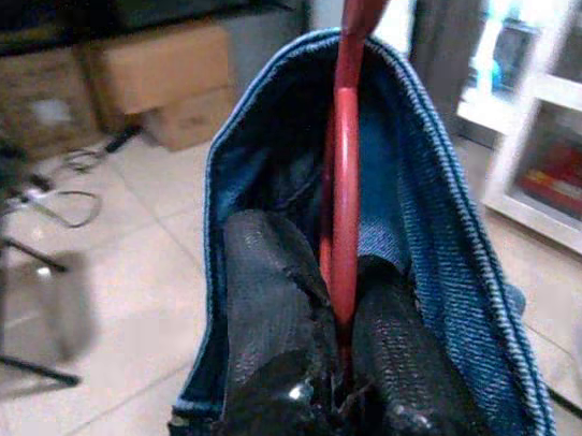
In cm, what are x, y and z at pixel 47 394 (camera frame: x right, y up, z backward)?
(-50.6, -36.8, -88.8)

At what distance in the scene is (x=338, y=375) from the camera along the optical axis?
0.202 feet

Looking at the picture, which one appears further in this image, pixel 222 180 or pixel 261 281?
pixel 222 180

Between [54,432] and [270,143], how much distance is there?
0.941m

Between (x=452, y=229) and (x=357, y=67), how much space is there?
0.039 m

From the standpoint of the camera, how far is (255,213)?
0.095 metres

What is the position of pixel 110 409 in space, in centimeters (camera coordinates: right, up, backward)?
(-36.3, -38.5, -85.4)

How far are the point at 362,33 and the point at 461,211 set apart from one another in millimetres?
41

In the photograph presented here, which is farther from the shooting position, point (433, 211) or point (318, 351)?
point (433, 211)

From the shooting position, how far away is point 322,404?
55 mm

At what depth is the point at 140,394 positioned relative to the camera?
877 mm

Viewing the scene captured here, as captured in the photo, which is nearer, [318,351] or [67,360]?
[318,351]

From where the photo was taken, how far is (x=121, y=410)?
2.799ft

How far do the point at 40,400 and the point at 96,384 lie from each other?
0.362 feet

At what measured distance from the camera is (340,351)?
7.0 centimetres

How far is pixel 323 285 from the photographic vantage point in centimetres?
7.7

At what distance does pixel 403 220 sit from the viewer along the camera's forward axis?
0.352 ft
